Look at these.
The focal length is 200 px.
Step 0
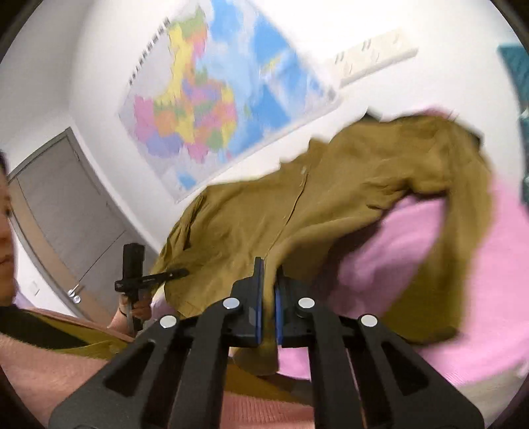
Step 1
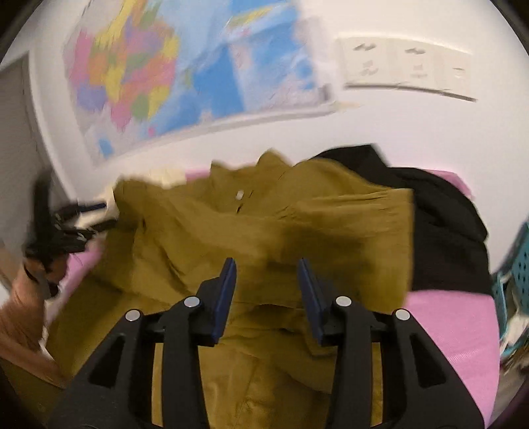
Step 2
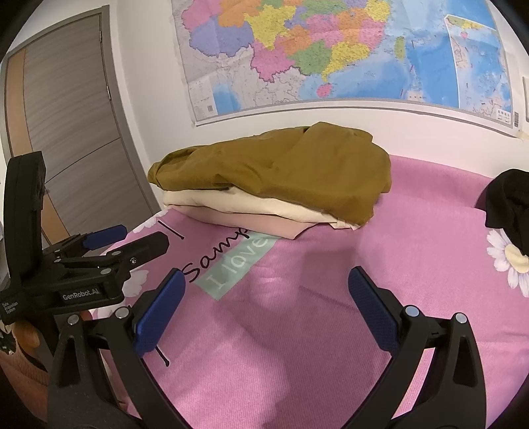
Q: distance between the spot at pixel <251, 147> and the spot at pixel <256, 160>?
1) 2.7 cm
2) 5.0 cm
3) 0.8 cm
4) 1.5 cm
2)
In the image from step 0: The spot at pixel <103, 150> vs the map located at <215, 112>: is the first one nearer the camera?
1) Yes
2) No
2)
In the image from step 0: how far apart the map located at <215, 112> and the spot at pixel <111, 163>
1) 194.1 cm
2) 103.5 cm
2)
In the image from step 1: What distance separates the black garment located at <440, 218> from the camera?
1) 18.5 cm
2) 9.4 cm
1)
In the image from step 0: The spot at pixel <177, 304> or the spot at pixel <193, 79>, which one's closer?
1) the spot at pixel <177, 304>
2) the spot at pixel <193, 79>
1)
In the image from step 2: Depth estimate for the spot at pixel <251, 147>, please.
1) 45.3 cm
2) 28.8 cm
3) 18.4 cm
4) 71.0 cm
2)
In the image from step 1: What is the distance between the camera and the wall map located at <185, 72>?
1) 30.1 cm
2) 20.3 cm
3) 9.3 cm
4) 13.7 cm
1)
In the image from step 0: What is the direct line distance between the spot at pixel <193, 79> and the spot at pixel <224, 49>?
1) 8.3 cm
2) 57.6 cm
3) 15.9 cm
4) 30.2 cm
3)
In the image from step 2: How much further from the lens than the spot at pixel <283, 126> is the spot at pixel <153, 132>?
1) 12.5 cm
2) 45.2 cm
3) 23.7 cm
2)
